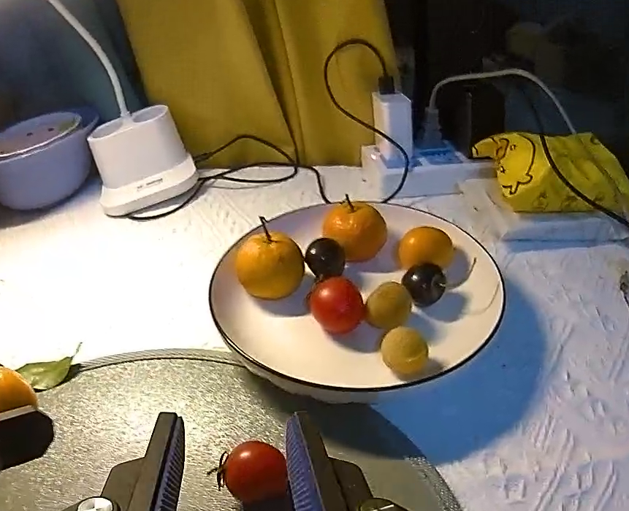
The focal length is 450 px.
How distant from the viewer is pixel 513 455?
19.2 centimetres

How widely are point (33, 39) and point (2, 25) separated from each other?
0.050 meters

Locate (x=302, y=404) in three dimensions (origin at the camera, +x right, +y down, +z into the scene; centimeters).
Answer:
(-0.5, 7.7, 22.4)

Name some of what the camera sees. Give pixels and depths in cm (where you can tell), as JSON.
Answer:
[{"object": "white plate", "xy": [474, 333]}, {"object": "bowl", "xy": [36, 166], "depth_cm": 38.6}, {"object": "small red tomato", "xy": [255, 472], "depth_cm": 16.6}, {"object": "yellow bag", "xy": [583, 164], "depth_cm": 32.0}, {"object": "lit desk lamp", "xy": [142, 173], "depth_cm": 43.9}]

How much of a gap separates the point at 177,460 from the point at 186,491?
10.7 centimetres

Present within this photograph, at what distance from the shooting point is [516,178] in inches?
13.31

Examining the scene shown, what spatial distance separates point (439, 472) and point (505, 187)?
9.61 inches

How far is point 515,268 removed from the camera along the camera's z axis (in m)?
0.312

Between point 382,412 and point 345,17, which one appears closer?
point 382,412

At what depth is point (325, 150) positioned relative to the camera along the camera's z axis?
472 mm

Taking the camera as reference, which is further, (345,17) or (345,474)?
(345,17)

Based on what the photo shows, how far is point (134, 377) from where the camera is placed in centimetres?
24.2

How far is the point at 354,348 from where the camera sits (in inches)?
9.86

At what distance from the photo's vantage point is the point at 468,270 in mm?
288

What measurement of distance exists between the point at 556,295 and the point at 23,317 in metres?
0.396

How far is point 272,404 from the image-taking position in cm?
22.5

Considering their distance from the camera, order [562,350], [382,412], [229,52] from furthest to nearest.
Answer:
1. [229,52]
2. [562,350]
3. [382,412]

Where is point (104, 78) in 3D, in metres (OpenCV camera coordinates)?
(-0.208, -0.191, 0.405)
